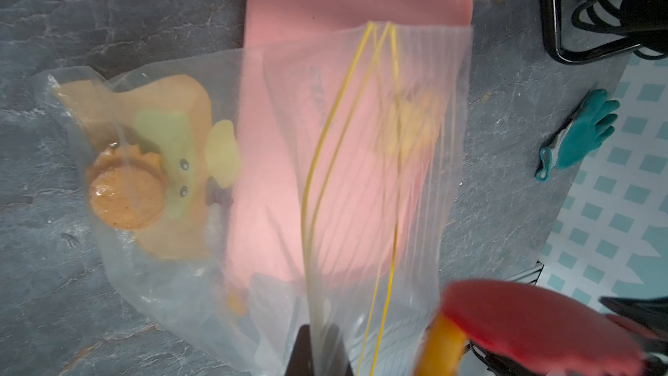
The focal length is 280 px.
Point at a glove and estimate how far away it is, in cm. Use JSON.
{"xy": [590, 129], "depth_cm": 50.1}
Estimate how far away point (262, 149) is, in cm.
21.8
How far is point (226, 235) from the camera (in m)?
0.22
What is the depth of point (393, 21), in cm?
24.4
